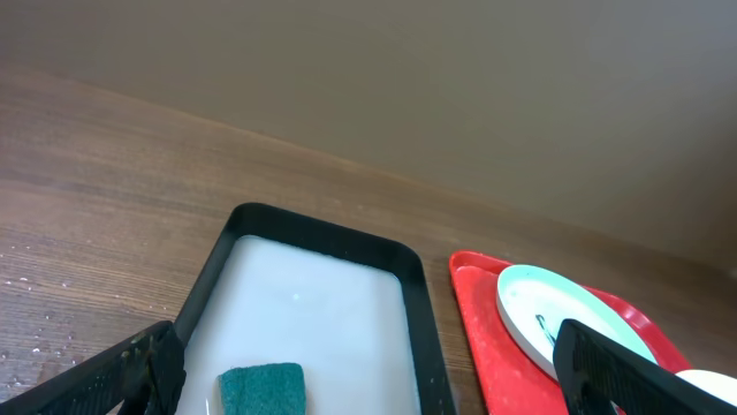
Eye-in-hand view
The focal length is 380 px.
Prompt: Tell me if the gripper is on the right or left side of the blue plate at (553, 317) as shown in the photo. Format: JSON
Response: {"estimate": "left"}

Prompt: moving the gripper 9 cm forward: do the fingertips end up short of the red tray at (478, 329)? Format: JSON
Response: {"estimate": true}

Prompt: which way do i move the gripper sideways to get away from the red tray at (478, 329)? Format: JSON
Response: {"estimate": "left"}

Prompt: Say the robot moves its gripper 64 cm forward in the direction it's pointing. Would the fingertips end up short of where they'd be level with the blue plate at (553, 317)? Format: JSON
Response: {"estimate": false}

